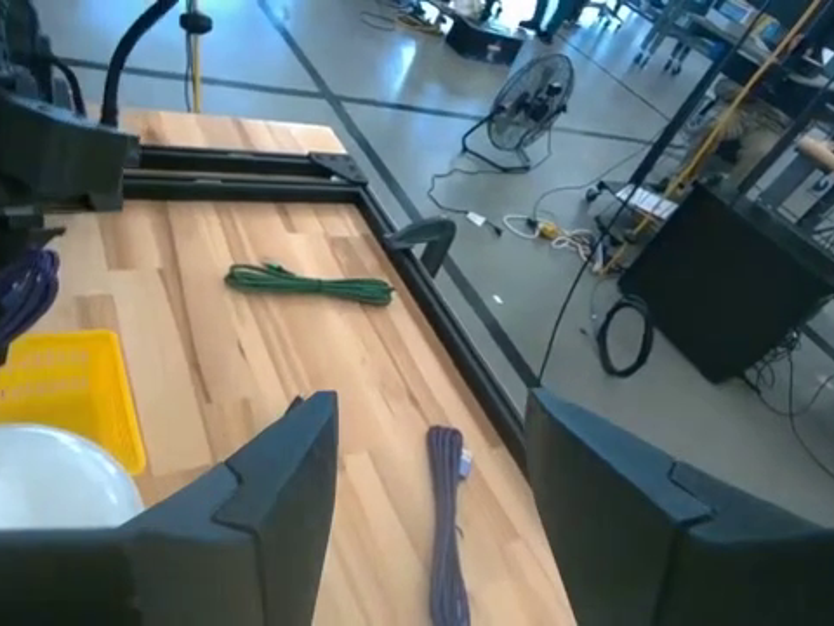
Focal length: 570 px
How big is the gap between the gripper tips and the basket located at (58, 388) in centimetres? Format: JSON Answer: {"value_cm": 36.1}
